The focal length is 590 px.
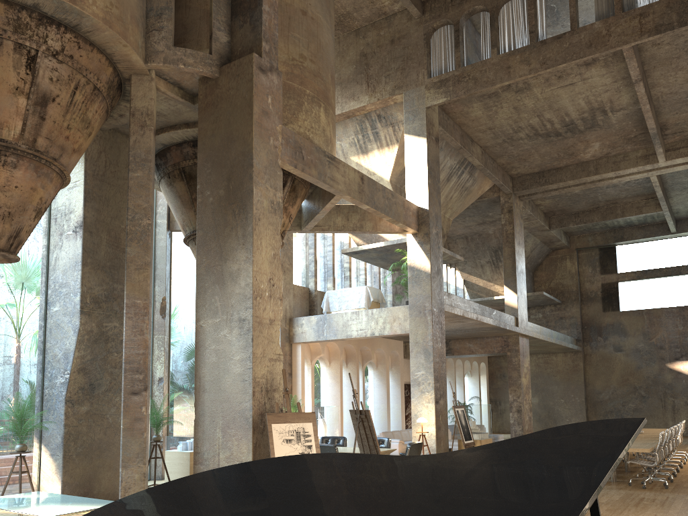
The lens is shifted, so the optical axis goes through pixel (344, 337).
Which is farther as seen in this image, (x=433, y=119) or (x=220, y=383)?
(x=433, y=119)

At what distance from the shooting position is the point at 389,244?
17114 millimetres

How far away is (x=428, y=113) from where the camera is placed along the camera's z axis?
14502 mm

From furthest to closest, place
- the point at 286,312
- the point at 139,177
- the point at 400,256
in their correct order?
the point at 400,256, the point at 286,312, the point at 139,177

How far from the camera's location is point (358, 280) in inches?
799

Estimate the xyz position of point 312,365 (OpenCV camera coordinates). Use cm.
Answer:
(-95, 83, 1755)

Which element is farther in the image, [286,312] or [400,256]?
[400,256]

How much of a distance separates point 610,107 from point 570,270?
524 inches

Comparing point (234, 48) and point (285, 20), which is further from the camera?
point (285, 20)

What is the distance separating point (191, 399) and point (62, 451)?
45.1m

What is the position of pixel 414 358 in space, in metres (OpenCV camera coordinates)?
(1.67, 0.49, 14.03)

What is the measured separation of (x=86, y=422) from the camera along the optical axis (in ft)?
32.3

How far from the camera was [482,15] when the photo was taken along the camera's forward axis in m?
14.1

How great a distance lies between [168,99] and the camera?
9.31 meters

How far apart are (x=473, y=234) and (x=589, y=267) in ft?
21.4

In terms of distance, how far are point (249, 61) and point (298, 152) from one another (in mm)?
2300

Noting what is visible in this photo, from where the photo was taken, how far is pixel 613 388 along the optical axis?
88.6ft

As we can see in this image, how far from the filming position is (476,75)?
13.8m

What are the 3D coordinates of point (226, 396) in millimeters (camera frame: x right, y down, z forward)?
(-1578, 788, 7900)

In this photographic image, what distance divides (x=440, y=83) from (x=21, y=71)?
389 inches

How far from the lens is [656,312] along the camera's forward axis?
86.2 ft

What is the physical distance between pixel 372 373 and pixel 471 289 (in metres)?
32.7

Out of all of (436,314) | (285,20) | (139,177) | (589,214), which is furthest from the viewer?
(589,214)
